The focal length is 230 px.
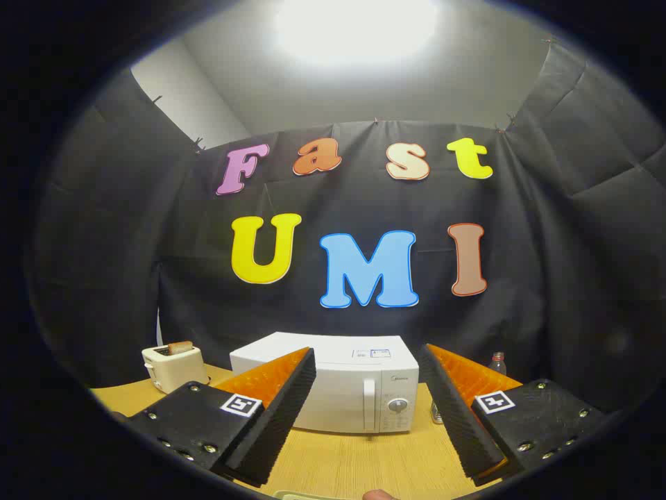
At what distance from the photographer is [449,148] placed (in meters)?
0.82

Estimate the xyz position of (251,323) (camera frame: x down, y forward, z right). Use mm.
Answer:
(317, 802, -326)

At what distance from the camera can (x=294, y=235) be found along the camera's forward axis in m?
0.87

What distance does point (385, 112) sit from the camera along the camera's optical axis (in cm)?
170.4

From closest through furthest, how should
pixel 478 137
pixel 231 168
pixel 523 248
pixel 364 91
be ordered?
pixel 523 248
pixel 478 137
pixel 231 168
pixel 364 91

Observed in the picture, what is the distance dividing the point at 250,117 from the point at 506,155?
237.1cm

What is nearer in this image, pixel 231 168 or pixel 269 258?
pixel 269 258

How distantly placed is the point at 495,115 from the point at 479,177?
4.967ft

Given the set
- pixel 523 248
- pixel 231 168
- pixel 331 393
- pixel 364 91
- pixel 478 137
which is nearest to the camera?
pixel 331 393

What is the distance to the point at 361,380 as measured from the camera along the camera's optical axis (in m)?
0.35

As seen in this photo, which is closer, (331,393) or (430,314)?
(331,393)

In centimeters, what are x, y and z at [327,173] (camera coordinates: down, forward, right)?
(-37.0, 91.0, -3.4)

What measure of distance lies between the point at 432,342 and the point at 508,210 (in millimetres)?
648

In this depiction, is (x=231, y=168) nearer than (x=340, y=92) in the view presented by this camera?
Yes

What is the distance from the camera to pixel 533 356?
48.5 cm

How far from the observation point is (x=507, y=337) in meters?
0.56

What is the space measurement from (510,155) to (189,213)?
1555mm

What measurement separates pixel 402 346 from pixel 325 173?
0.79 m

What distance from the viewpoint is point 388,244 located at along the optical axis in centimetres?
77.7

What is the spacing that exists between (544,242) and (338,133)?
105.2cm

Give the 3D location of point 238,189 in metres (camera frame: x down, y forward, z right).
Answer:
(-0.325, 0.973, -0.450)

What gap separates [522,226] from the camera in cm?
63.6

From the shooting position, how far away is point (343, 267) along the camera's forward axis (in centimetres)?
79.4
